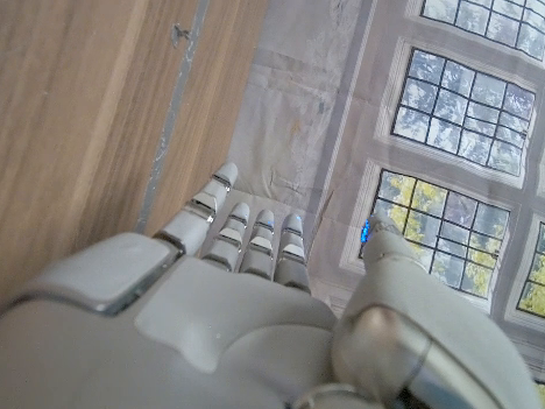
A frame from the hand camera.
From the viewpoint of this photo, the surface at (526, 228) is 506mm away.
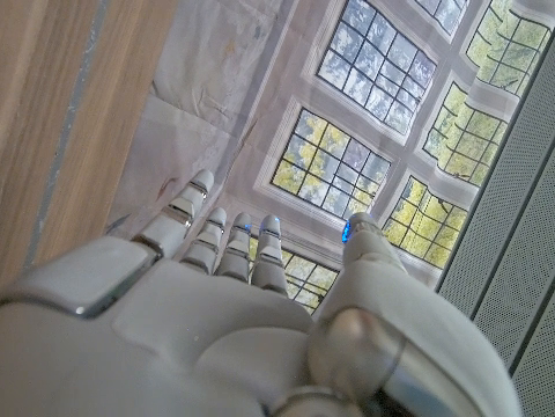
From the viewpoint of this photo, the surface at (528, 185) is 1319mm away.
